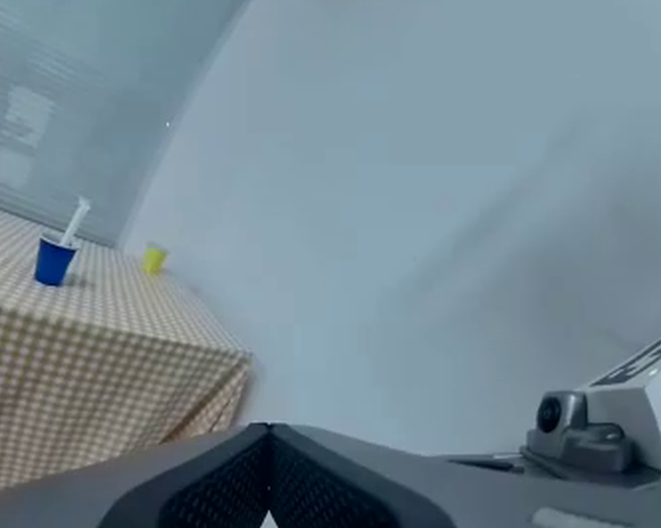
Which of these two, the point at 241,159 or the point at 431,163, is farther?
the point at 241,159

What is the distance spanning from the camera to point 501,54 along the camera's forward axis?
1.653 ft

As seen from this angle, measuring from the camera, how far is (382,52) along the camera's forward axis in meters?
0.66

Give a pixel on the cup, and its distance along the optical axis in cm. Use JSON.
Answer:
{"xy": [56, 261], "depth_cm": 35.1}

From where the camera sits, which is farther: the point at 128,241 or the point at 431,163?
the point at 128,241

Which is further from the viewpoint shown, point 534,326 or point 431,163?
point 431,163

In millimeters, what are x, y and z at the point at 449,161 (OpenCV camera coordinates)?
(216, -182, 530)

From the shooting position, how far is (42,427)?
11.55 inches

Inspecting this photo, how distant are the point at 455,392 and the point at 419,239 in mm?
257

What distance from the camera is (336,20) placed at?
29.53 inches

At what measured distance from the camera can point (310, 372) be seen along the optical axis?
58.2cm

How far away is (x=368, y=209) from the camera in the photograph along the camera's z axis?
1.983 ft

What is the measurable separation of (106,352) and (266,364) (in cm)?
36.2

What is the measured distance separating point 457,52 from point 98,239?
1.09 metres

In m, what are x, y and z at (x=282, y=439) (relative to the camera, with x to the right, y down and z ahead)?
(-0.015, 0.061, 0.092)

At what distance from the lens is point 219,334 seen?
1.891 ft

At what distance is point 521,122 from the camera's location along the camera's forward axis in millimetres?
472

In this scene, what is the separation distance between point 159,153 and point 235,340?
0.69m
